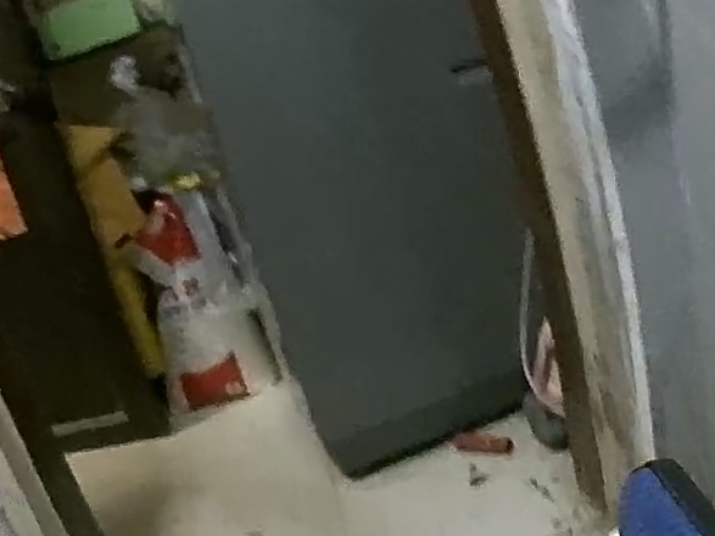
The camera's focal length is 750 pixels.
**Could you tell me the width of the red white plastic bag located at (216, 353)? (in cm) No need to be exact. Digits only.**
20

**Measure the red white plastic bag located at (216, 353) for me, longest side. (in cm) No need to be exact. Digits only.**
49

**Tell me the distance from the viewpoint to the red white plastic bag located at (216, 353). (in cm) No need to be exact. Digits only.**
168

